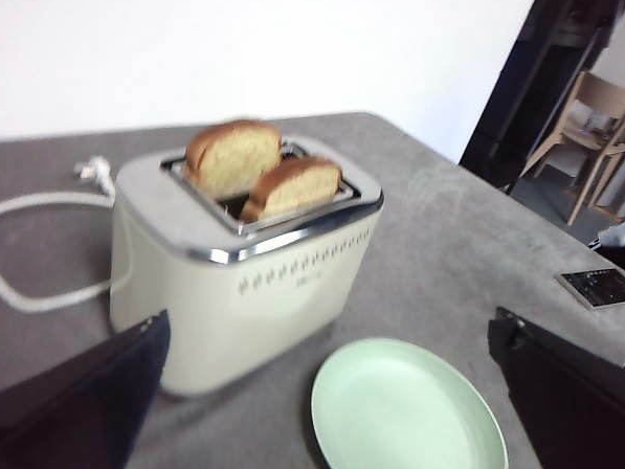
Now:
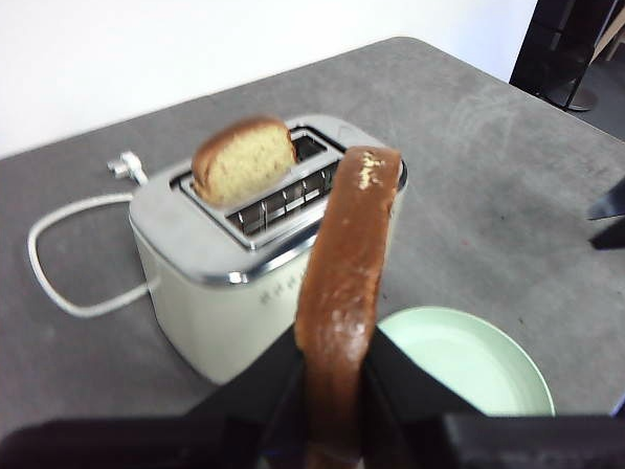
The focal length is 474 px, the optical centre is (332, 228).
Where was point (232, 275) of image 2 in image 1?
[215, 253]
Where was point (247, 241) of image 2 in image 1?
[234, 224]
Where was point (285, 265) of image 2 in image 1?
[268, 253]
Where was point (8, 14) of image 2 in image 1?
[9, 4]
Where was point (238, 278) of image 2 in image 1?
[220, 258]
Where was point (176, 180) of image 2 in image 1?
[167, 163]
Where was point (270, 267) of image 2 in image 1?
[254, 251]
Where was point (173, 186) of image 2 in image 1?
[164, 168]
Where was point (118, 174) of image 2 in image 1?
[83, 178]
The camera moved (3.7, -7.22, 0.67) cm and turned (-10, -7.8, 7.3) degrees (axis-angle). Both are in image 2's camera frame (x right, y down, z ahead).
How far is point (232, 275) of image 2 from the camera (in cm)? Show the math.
Match in image 1: (215, 253)
Lens distortion: small
Without the rotation = (215, 253) rotated by (10, 7.8, -7.3) degrees = (280, 181)
Shift in y = 181 - 275 = -94 px
Pixels from centre = 181 - 228 = -47 px
Depth = (focal length · move down - pixels from centre · move ahead) / shift = (474 · (-7.22) - (-47) · 0.67) / (-94) = (-3422.28 - (-31.49)) / (-94) = -3390.79 / (-94) = 36.1 cm
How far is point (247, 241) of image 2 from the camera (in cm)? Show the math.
Match in image 1: (234, 224)
Lens distortion: small
Without the rotation = (234, 224) rotated by (10, 7.8, -7.3) degrees = (294, 150)
Shift in y = 150 - 241 = -91 px
Pixels from centre = 150 - 228 = -78 px
Depth = (focal length · move down - pixels from centre · move ahead) / shift = (474 · (-7.22) - (-78) · 0.67) / (-91) = (-3422.28 - (-52.26)) / (-91) = -3370.02 / (-91) = 37.0 cm
